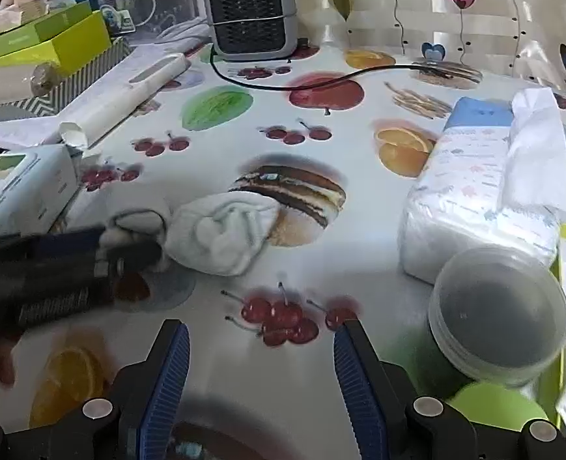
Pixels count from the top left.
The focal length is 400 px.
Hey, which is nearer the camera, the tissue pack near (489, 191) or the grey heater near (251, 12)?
The tissue pack is nearer.

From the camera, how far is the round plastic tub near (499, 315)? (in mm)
It's roughly 155 mm from the lens.

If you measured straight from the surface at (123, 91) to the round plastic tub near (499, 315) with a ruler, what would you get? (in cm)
Approximately 45.0 cm.

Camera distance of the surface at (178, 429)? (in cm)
19.2 cm, roughly.

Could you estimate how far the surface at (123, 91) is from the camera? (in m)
Estimated at 0.436 m.

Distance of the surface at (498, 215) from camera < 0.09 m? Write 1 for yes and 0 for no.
0

